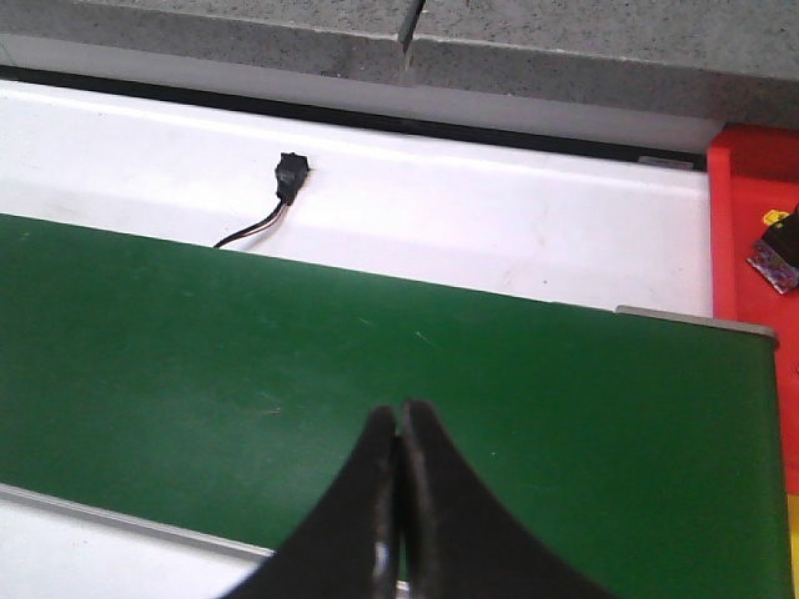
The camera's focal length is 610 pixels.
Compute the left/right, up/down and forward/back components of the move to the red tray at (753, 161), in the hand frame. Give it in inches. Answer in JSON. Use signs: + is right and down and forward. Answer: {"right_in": 9.5, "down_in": 0.0, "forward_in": 13.2}
